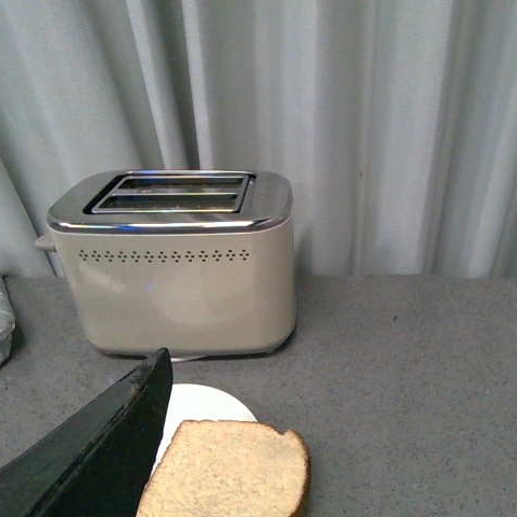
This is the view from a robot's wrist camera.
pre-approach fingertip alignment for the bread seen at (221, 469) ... left by 78 millimetres, then down by 258 millimetres
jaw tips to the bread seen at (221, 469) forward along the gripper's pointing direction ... 147 millimetres
